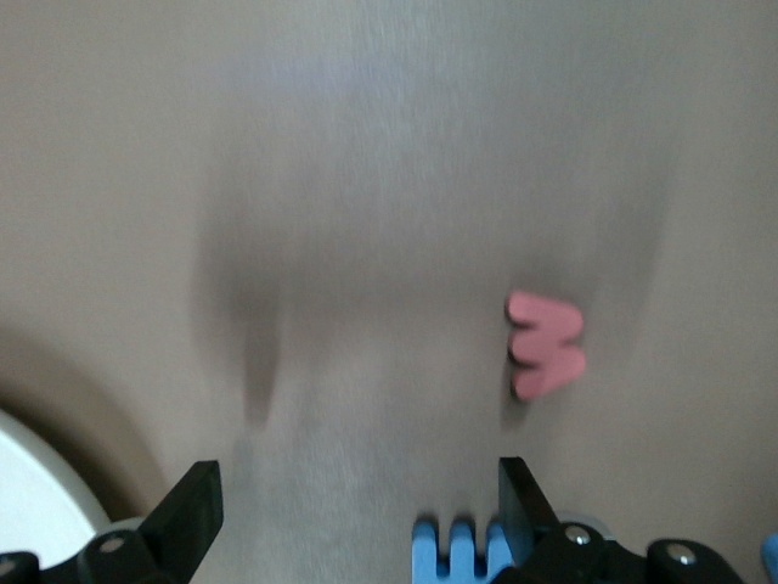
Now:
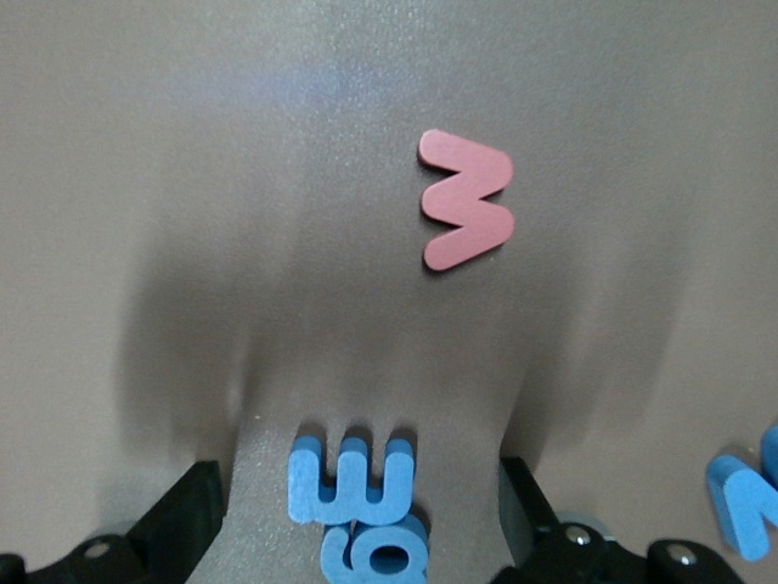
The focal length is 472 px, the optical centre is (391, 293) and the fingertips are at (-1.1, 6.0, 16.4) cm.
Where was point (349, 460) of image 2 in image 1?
[459, 546]
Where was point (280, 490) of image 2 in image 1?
[402, 568]
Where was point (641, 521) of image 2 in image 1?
out of view
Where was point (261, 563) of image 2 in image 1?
out of view
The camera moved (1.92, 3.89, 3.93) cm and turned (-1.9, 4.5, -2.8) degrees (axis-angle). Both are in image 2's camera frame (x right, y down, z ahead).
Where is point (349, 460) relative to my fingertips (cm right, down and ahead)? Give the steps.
In image 1: (459, 546)
Lens distortion: small
With the camera's turn undone = (459, 546) rotated by (1.9, -4.5, 2.8) degrees = (409, 527)
Shift in y = 527 - 460 = 67 px
Pixels from centre = 527 - 293 = 234 px
Depth = (focal length * move down - pixels from centre * move ahead) / shift = (472 * 3.89 - 234 * 3.93) / 67 = (1836.08 - 919.62) / 67 = 916.46 / 67 = 13.7 cm
Right of the camera = (x - centre x) * depth / focal length = (349 - 391) * 13.7 / 472 = -1.2 cm
Down from the camera = (y - centre y) * depth / focal length = (460 - 293) * 13.7 / 472 = 4.8 cm
From the fingertips = (right, down, depth) - fingertips = (-1.2, 4.8, 13.7) - (-1.1, 6.0, 16.4) = (-0.1, -1.2, -2.7) cm
Is that point where the fingertips would close? maybe
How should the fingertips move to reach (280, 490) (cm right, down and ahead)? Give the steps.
In image 1: (402, 568)
Lens distortion: small
With the camera's turn undone = (402, 568) rotated by (1.9, -4.5, 2.8) degrees = (352, 547)
Shift in x = 352 - 280 = 72 px
Pixels from centre = 352 - 391 = -39 px
Depth = (focal length * move right - pixels from centre * move ahead) / shift = (472 * 1.92 - (-39) * 3.93) / 72 = (906.24 - (-153.27)) / 72 = 1059.51 / 72 = 14.7 cm
Right of the camera = (x - centre x) * depth / focal length = (280 - 391) * 14.7 / 472 = -3.5 cm
Down from the camera = (y - centre y) * depth / focal length = (490 - 293) * 14.7 / 472 = 6.1 cm
From the fingertips = (right, down, depth) - fingertips = (-3.5, 6.1, 14.7) - (-1.1, 6.0, 16.4) = (-2.4, 0.1, -1.7) cm
Is that point where the fingertips would close? maybe
